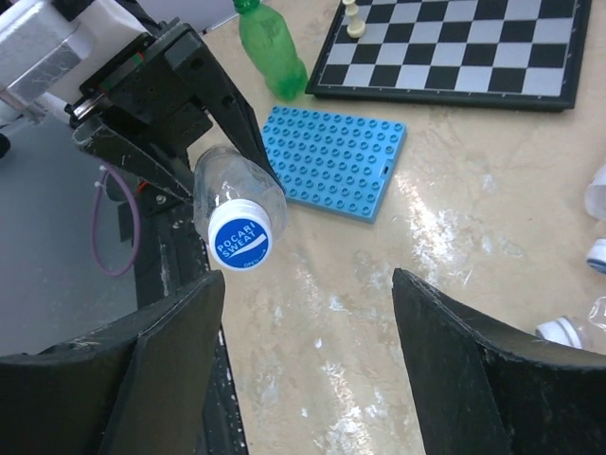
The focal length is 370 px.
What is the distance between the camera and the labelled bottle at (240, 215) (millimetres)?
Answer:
Approx. 166 millimetres
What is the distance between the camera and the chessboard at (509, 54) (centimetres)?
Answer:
Approx. 42.3 centimetres
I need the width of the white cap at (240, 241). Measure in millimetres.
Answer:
Approx. 28 millimetres
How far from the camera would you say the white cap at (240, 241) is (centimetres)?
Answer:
Approx. 16.9 centimetres
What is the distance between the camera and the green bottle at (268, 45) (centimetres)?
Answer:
Approx. 45.0 centimetres
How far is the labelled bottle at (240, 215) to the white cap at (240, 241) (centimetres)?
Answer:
Approx. 1.2 centimetres
